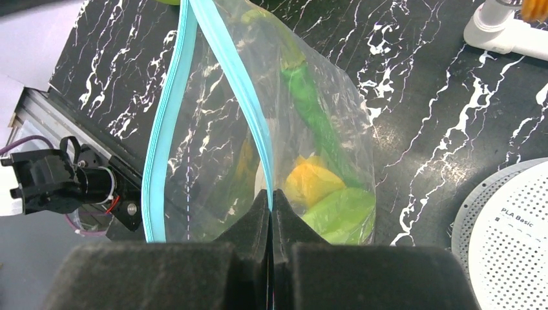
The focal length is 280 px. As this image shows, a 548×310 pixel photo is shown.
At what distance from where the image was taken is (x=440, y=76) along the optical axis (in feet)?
1.09

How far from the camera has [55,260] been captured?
1.767 feet

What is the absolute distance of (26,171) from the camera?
363mm

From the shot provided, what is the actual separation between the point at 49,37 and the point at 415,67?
27.55 inches

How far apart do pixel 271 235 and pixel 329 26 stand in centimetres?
36.5

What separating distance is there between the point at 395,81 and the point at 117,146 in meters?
0.47

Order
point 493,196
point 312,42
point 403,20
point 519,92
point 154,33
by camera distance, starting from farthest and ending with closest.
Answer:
1. point 154,33
2. point 312,42
3. point 403,20
4. point 519,92
5. point 493,196

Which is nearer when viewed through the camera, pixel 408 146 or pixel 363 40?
pixel 408 146

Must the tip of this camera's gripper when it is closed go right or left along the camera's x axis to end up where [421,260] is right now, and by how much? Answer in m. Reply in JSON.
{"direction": "right", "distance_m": 0.019}

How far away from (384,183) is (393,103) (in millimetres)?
100

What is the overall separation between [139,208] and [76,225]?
0.532ft

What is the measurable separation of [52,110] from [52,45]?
0.14 metres

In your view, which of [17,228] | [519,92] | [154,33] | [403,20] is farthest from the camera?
[17,228]

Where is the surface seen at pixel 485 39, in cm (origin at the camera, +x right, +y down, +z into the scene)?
(22.2, -12.5, 29.1)

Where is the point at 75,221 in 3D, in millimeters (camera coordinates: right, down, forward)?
(-379, 121, 529)

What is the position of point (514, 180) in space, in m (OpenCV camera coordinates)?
(0.213, 0.020, 0.246)

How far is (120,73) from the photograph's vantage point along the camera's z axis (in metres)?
0.52

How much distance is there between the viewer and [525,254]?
0.24m

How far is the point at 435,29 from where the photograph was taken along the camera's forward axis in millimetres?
337

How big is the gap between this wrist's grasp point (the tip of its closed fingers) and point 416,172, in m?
0.25

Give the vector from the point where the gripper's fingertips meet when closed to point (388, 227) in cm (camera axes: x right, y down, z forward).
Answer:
(14.1, 6.5, 19.1)

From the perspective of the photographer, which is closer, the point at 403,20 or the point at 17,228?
the point at 403,20

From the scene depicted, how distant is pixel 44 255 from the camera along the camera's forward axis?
551mm

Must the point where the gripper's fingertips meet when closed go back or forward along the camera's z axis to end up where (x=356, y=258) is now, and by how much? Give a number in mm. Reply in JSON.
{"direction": "back", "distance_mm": 116}

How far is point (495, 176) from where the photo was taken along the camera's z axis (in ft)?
0.99

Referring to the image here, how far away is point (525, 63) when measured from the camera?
0.30m

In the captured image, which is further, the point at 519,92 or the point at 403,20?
the point at 403,20
